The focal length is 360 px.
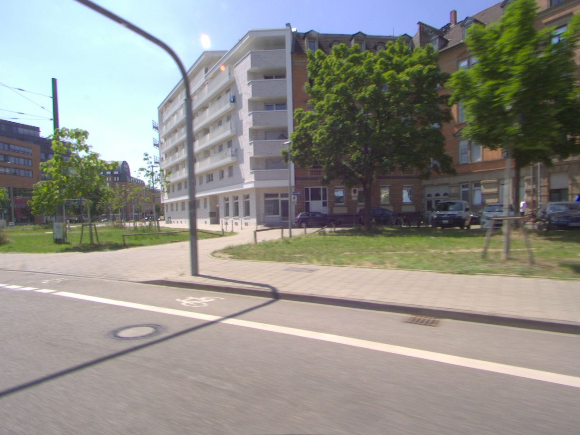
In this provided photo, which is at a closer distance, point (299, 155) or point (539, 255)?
point (539, 255)

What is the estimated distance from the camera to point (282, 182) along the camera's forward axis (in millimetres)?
34988

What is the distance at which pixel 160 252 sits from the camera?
47.1 ft

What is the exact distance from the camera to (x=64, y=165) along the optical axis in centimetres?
1743

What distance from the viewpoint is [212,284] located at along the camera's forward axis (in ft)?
26.4

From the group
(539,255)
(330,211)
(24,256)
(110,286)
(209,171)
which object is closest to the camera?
(110,286)

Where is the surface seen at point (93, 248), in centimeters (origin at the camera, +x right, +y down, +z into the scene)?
(-942, 141, 1712)

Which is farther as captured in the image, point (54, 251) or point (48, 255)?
point (54, 251)

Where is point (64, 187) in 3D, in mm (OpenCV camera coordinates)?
(-11009, -1420, 17452)

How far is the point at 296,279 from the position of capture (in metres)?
8.00

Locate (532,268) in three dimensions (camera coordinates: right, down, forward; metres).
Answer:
(5.47, 1.11, 7.98)

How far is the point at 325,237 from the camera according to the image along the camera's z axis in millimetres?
17749

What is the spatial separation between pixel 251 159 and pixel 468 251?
89.0 feet

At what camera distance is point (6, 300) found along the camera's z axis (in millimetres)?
7047

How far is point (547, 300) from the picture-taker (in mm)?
5649

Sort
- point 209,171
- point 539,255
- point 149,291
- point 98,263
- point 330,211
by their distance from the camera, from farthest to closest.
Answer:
point 209,171
point 330,211
point 98,263
point 539,255
point 149,291

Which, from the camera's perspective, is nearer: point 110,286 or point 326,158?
point 110,286

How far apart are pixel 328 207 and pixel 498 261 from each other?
27155mm

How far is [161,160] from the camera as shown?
224ft

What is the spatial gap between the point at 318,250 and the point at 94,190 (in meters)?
13.1

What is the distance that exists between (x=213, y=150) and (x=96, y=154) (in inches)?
1001

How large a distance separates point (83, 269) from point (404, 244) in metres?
11.3

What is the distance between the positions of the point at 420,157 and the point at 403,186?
48.3 feet
